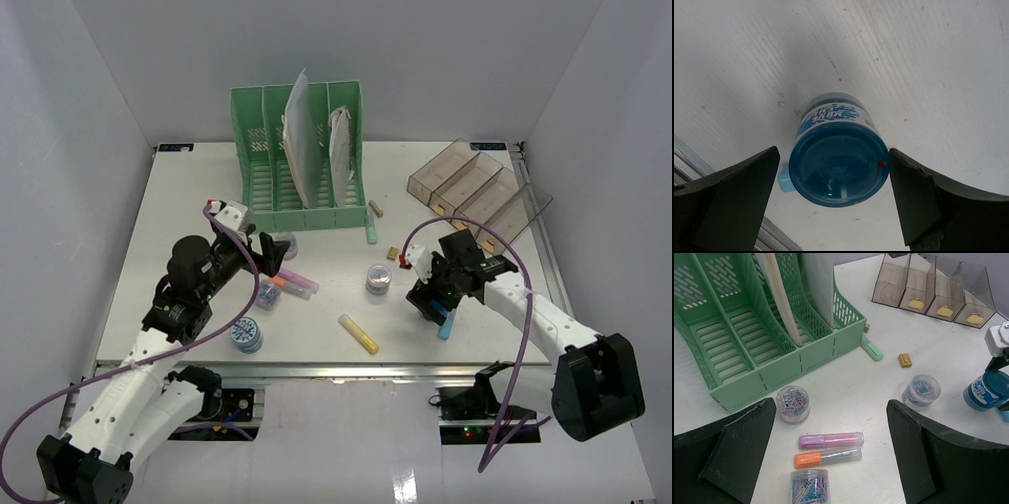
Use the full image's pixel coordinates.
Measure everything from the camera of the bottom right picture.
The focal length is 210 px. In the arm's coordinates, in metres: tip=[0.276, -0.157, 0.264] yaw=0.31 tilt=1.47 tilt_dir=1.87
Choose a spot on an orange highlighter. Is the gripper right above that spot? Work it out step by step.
Orange highlighter: at (829, 456)
Going straight down, the gripper lands at: (821, 468)
Error right in the image ≈ 0.012 m
Error up in the image ≈ 0.016 m
Image right, in the arm's axes = (cos(yaw), sin(yaw)) = (cos(0.31), sin(0.31)) = (0.952, 0.305)
Image up, in the arm's axes = (-sin(yaw), cos(yaw)) = (-0.305, 0.952)
Move = error right × image right + error up × image up = 0.012 × (0.952, 0.305) + 0.016 × (-0.305, 0.952) = (0.007, 0.019) m
Goal = tip + move = (0.276, -0.157) + (0.007, 0.019) = (0.283, -0.138) m
Length of the move = √(0.007² + 0.019²) = 0.02025 m
Lined up (within 0.02 m)? 0.02025 ≥ 0.02, so no
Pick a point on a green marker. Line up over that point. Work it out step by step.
Green marker: at (872, 350)
Going straight down, the gripper lands at: (821, 468)
Error right in the image ≈ 0.105 m
Error up in the image ≈ 0.257 m
Image right, in the arm's axes = (cos(yaw), sin(yaw)) = (cos(0.31), sin(0.31)) = (0.952, 0.305)
Image up, in the arm's axes = (-sin(yaw), cos(yaw)) = (-0.305, 0.952)
Move = error right × image right + error up × image up = 0.105 × (0.952, 0.305) + 0.257 × (-0.305, 0.952) = (0.022, 0.277) m
Goal = tip + move = (0.276, -0.157) + (0.022, 0.277) = (0.298, 0.120) m
Length of the move = √(0.022² + 0.277²) = 0.278 m
Lined up before the move (within 0.02 m)? 0.278 ≥ 0.02, so no
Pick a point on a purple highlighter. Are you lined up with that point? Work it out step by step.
Purple highlighter: at (831, 440)
Going straight down, the gripper lands at: (821, 468)
Error right in the image ≈ 0.015 m
Error up in the image ≈ 0.046 m
Image right, in the arm's axes = (cos(yaw), sin(yaw)) = (cos(0.31), sin(0.31)) = (0.952, 0.305)
Image up, in the arm's axes = (-sin(yaw), cos(yaw)) = (-0.305, 0.952)
Move = error right × image right + error up × image up = 0.015 × (0.952, 0.305) + 0.046 × (-0.305, 0.952) = (0.000, 0.048) m
Goal = tip + move = (0.276, -0.157) + (0.000, 0.048) = (0.276, -0.109) m
Length of the move = √(0.000² + 0.048²) = 0.048 m
Lined up (within 0.02 m)? 0.048 ≥ 0.02, so no
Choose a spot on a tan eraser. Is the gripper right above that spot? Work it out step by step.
Tan eraser: at (905, 361)
Going straight down, the gripper lands at: (821, 468)
Error right in the image ≈ 0.181 m
Error up in the image ≈ 0.234 m
Image right, in the arm's axes = (cos(yaw), sin(yaw)) = (cos(0.31), sin(0.31)) = (0.952, 0.305)
Image up, in the arm's axes = (-sin(yaw), cos(yaw)) = (-0.305, 0.952)
Move = error right × image right + error up × image up = 0.181 × (0.952, 0.305) + 0.234 × (-0.305, 0.952) = (0.101, 0.278) m
Goal = tip + move = (0.276, -0.157) + (0.101, 0.278) = (0.377, 0.121) m
Length of the move = √(0.101² + 0.278²) = 0.296 m
Lined up (within 0.02 m)? 0.296 ≥ 0.02, so no
